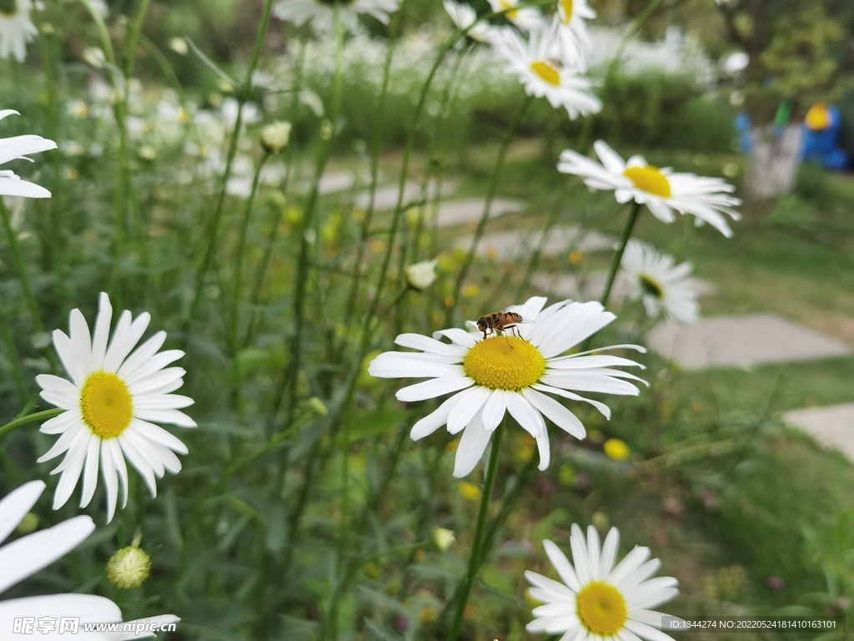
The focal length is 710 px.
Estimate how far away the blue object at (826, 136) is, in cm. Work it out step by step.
Endpoints: (825, 105), (825, 167)
Physical size ≈ 15.4 cm
Apparent size = 167 - 105 = 62 px
Distance from the camera = focal length * physical size / apparent size = 710 * 15.4 / 62 = 176.4 cm
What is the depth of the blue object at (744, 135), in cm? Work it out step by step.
Endpoints: (742, 112), (746, 154)
Physical size ≈ 8.7 cm
Apparent size = sqrt((746 - 742)^2 + (154 - 112)^2) = 42 px
Distance from the camera = focal length * physical size / apparent size = 710 * 8.7 / 42 = 147.1 cm
